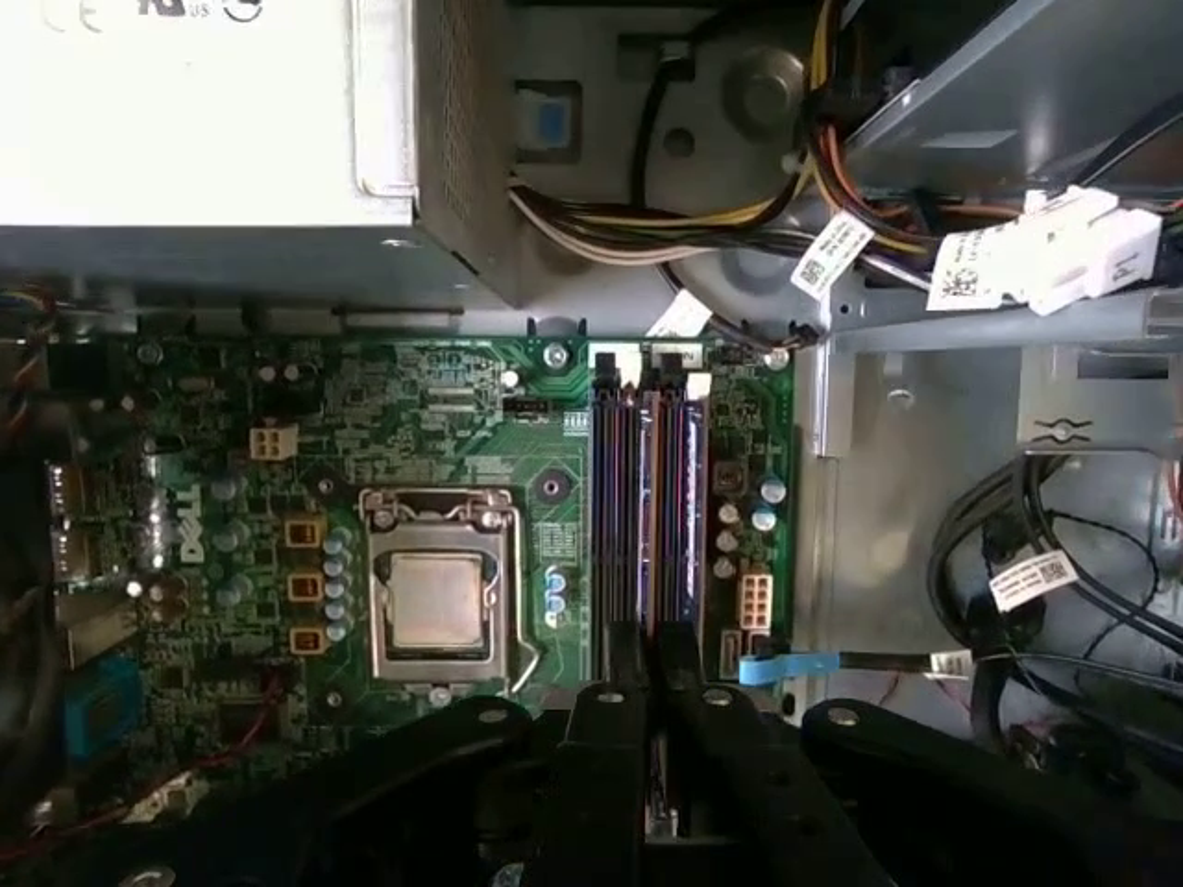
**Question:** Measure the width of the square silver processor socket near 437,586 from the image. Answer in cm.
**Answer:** 3.1 cm

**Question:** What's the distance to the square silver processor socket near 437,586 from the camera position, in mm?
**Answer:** 243 mm

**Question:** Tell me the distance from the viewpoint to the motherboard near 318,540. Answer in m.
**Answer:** 0.240 m

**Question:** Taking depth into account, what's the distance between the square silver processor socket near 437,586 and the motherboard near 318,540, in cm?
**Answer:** 4.2 cm

